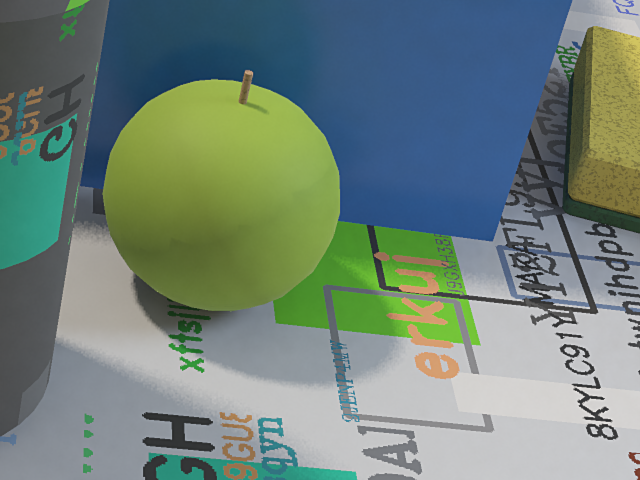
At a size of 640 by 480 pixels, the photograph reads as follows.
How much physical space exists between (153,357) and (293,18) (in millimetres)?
117

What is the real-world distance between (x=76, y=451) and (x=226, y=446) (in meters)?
0.042

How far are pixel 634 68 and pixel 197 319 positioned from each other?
23.3 cm

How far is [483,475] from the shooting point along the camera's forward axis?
19.20 inches

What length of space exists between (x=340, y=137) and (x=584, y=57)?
0.152m

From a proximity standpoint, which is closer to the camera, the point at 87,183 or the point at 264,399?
the point at 264,399

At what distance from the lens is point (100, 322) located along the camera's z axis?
1.666 ft

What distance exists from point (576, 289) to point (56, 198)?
8.78 inches

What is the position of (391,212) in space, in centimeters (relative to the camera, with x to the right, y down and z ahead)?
(2.4, -0.9, 58.0)

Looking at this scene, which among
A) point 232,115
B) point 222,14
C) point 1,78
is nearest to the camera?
point 1,78

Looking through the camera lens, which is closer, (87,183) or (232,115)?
(232,115)

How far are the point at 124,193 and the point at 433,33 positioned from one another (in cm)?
11.7

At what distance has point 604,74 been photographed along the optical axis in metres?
0.652

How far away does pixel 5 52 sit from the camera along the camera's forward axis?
37.5 centimetres

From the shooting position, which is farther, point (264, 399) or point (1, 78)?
point (264, 399)

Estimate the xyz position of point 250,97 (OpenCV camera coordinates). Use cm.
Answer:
(-2.1, -4.2, 50.2)

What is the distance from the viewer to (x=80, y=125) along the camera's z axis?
0.412m

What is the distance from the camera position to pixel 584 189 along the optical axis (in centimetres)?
60.8

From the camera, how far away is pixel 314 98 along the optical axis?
551 mm

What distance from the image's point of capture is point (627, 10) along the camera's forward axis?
0.774 meters

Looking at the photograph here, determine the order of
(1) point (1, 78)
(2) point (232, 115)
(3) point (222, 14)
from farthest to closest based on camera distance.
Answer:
(3) point (222, 14)
(2) point (232, 115)
(1) point (1, 78)

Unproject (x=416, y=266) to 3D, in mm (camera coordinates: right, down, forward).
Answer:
(32, 9, 568)

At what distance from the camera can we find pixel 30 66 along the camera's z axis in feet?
1.251
